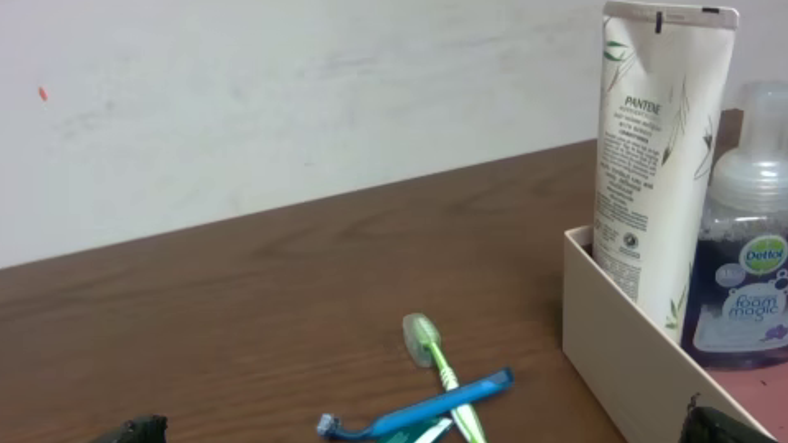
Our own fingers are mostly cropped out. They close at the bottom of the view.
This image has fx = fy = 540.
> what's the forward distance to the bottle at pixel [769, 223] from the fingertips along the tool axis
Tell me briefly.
Roughly 181 mm.
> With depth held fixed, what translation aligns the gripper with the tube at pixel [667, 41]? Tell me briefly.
I'd say 107 mm to the right and 53 mm up.
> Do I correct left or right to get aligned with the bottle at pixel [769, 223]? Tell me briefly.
Easy: right.
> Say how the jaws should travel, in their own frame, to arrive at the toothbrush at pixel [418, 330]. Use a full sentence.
Move the gripper 3 mm to the right, 140 mm down and 237 mm forward.
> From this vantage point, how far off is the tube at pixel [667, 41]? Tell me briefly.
223 mm.
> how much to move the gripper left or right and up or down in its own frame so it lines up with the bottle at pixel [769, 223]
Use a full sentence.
It's 183 mm to the right and 35 mm down in the gripper's frame.
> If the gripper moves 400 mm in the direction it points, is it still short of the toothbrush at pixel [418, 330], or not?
no
